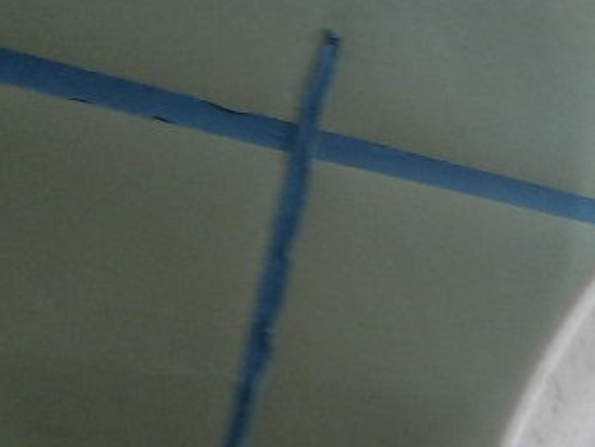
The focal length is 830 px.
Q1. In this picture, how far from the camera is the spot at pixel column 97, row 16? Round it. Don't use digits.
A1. twenty-six centimetres

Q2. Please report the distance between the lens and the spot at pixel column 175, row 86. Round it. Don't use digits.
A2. twenty-seven centimetres

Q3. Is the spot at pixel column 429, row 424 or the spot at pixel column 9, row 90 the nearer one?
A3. the spot at pixel column 9, row 90

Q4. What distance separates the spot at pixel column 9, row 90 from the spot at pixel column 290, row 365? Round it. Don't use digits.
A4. twelve centimetres

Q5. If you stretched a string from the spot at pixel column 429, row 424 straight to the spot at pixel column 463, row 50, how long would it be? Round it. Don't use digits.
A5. fourteen centimetres

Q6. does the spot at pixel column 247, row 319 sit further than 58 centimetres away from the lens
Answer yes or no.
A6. no

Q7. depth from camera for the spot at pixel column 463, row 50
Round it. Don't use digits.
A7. thirty centimetres

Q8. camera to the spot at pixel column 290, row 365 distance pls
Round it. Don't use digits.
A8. twenty-eight centimetres

